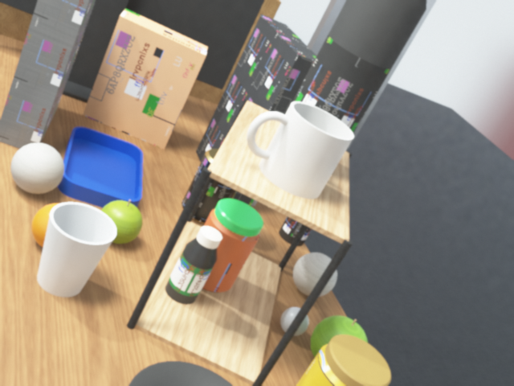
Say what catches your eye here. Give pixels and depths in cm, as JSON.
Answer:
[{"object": "bottle", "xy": [193, 266], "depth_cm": 80.4}, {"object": "mug", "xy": [301, 149], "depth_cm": 69.0}]

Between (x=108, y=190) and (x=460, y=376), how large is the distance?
171.6 centimetres

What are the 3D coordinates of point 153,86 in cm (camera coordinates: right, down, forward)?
(-18.9, -19.5, 115.3)

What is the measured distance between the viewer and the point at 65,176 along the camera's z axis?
926mm

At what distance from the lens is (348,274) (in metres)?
2.516

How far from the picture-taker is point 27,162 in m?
0.855

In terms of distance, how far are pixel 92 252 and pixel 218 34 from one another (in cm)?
69.8

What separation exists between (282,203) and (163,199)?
416 millimetres

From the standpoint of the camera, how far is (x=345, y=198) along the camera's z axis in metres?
0.777

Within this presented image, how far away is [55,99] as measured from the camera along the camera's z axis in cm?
95.9

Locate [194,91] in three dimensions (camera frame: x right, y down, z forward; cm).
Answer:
(-15.1, -24.7, 152.9)

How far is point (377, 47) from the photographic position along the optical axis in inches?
28.42

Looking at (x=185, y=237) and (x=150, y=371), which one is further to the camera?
(x=185, y=237)

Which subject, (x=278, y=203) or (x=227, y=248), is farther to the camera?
(x=227, y=248)

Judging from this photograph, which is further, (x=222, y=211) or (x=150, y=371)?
(x=222, y=211)

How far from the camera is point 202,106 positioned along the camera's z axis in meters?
1.508

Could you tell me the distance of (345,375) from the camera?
66.9 centimetres

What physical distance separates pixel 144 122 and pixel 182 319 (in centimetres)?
49.5
